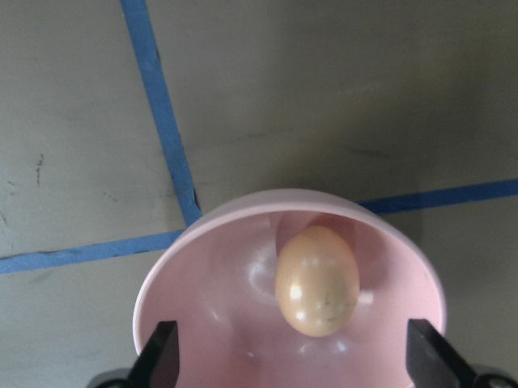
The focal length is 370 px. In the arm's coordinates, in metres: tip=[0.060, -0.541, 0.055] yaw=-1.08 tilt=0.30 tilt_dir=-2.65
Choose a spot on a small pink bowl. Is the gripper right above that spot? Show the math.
Small pink bowl: at (211, 283)
Where the gripper would land: (286, 292)
Offset right in the image ~ -0.039 m
Offset up in the image ~ -0.005 m (measured parallel to the ground, though from here the point appears above the landing spot)
Image right, in the arm's axes = (cos(yaw), sin(yaw)) = (cos(-1.08), sin(-1.08)) = (0.471, -0.882)
Image up, in the arm's axes = (-sin(yaw), cos(yaw)) = (0.882, 0.471)
Move = offset right * image right + offset up * image up = -0.039 * (0.471, -0.882) + (-0.005) * (0.882, 0.471) = (-0.023, 0.032) m
Goal = tip + move = (0.060, -0.541) + (-0.023, 0.032) = (0.037, -0.509) m
Length of the move = sqrt((-0.023)**2 + 0.032**2) = 0.039 m
Lined up (within 0.02 m)? 0.039 >= 0.02, so no
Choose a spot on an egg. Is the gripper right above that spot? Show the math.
Egg: at (317, 275)
Where the gripper would land: (286, 292)
Offset right in the image ~ 0.015 m
Offset up in the image ~ 0.010 m
Image right, in the arm's axes = (cos(yaw), sin(yaw)) = (cos(-1.08), sin(-1.08)) = (0.471, -0.882)
Image up, in the arm's axes = (-sin(yaw), cos(yaw)) = (0.882, 0.471)
Move = offset right * image right + offset up * image up = 0.015 * (0.471, -0.882) + 0.010 * (0.882, 0.471) = (0.016, -0.009) m
Goal = tip + move = (0.060, -0.541) + (0.016, -0.009) = (0.076, -0.550) m
Length of the move = sqrt(0.016**2 + (-0.009)**2) = 0.018 m
Lined up (within 0.02 m)? 0.018 < 0.02, so yes
